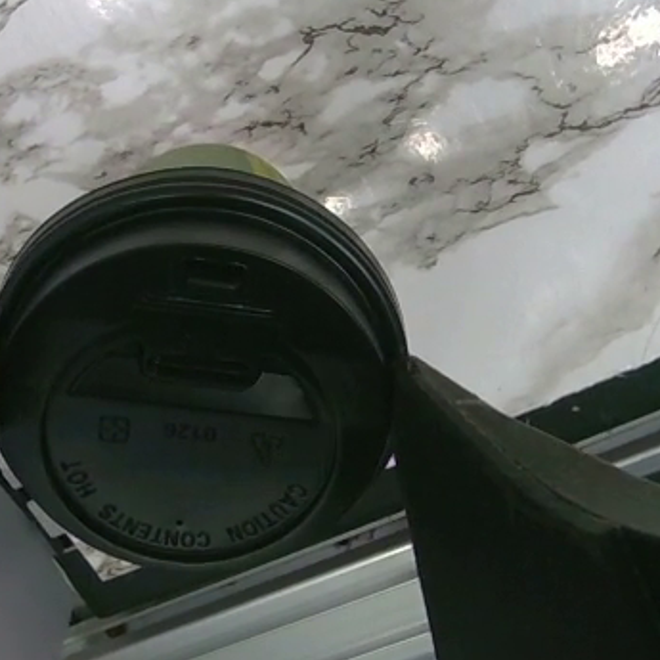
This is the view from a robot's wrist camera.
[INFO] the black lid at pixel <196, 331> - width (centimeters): 7.4
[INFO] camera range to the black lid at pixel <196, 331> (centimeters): 14.2
